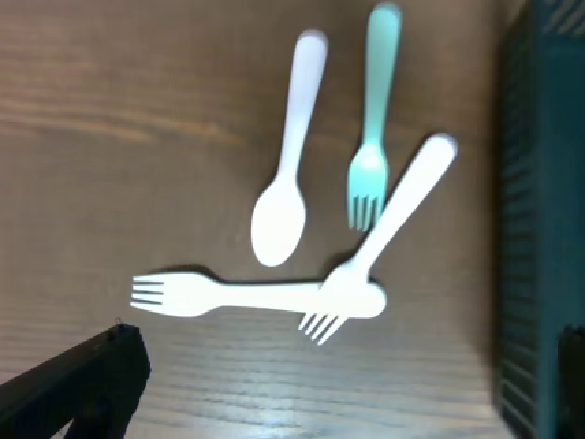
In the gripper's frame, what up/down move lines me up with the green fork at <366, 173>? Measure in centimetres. The up/down move of the end effector in its own frame that lines it up with the green fork at <366, 173> is 4.6 cm down.
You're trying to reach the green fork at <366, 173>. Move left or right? I'm going with right.
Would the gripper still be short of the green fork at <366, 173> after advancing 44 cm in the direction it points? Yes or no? No
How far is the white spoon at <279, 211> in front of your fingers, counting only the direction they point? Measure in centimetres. 18.0 cm forward.
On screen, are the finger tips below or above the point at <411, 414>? In the image, the finger tips are above the point at <411, 414>.
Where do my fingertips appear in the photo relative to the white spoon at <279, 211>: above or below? In the photo, the fingertips are below the white spoon at <279, 211>.
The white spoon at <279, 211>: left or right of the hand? Should be left.
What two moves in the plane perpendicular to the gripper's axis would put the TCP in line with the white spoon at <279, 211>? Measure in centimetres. The gripper should go 4.3 cm left and 6.3 cm down.
